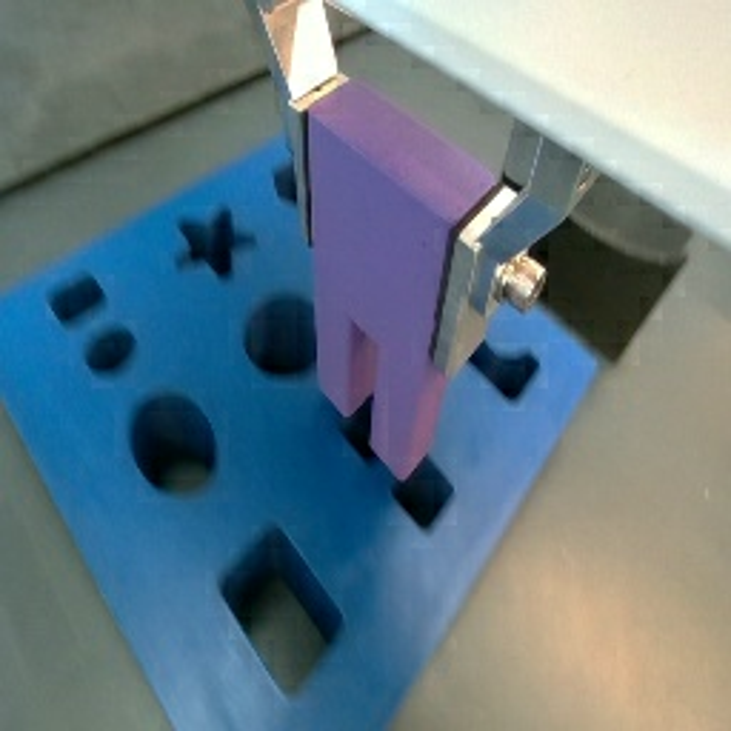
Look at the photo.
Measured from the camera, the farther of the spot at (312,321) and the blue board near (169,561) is the spot at (312,321).
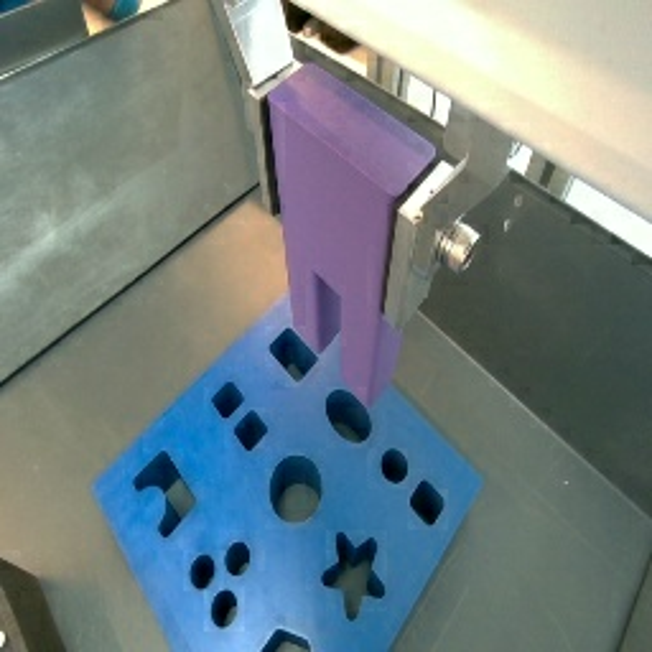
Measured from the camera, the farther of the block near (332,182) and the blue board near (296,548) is the blue board.
